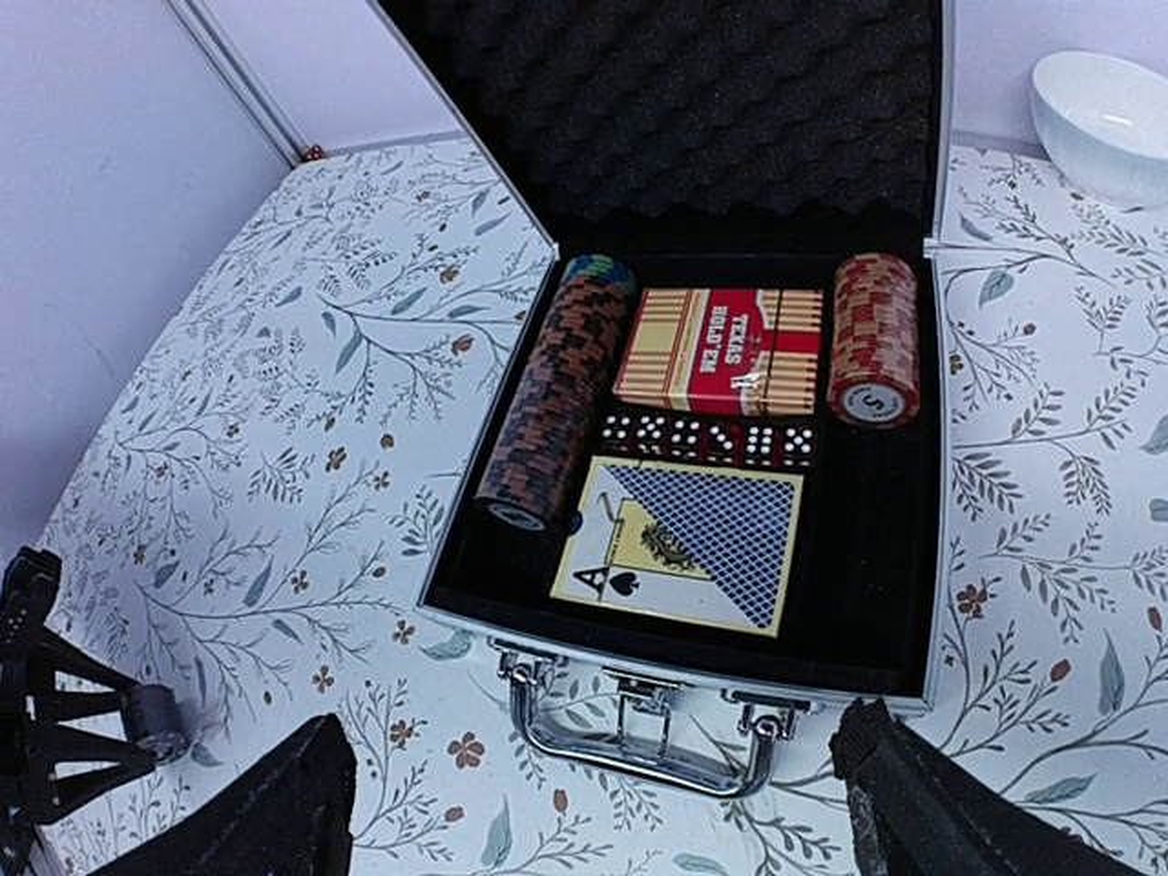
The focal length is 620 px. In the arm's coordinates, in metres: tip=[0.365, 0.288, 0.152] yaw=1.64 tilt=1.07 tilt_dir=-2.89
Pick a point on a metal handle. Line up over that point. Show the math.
Metal handle: at (690, 774)
Going straight down, the gripper lands at: (717, 776)
Error right in the picture ≈ -0.010 m
Error up in the picture ≈ 0.002 m
Picture right, in the arm's axes = (cos(yaw), sin(yaw)) = (cos(1.64), sin(1.64)) = (-0.069, 0.998)
Picture up, in the arm's axes = (-sin(yaw), cos(yaw)) = (-0.998, -0.069)
Move = error right × picture right + error up × picture up = -0.010 × (-0.069, 0.998) + 0.002 × (-0.998, -0.069) = (-0.001, -0.010) m
Goal = tip + move = (0.365, 0.288) + (-0.001, -0.010) = (0.364, 0.278) m
Length of the move = √((-0.001)² + (-0.010)²) = 0.010 m
Lined up before moving (within 0.02 m)? 0.010 < 0.02, so yes
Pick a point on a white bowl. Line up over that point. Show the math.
White bowl: at (1077, 83)
Going straight down, the gripper lands at: (717, 776)
Error right in the picture ≈ 0.293 m
Error up in the picture ≈ 0.308 m
Picture right, in the arm's axes = (cos(yaw), sin(yaw)) = (cos(1.64), sin(1.64)) = (-0.069, 0.998)
Picture up, in the arm's axes = (-sin(yaw), cos(yaw)) = (-0.998, -0.069)
Move = error right × picture right + error up × picture up = 0.293 × (-0.069, 0.998) + 0.308 × (-0.998, -0.069) = (-0.328, 0.271) m
Goal = tip + move = (0.365, 0.288) + (-0.328, 0.271) = (0.037, 0.559) m
Length of the move = √((-0.328)² + 0.271²) = 0.425 m
Lined up before moving (within 0.02 m)? 0.425 ≥ 0.02, so no
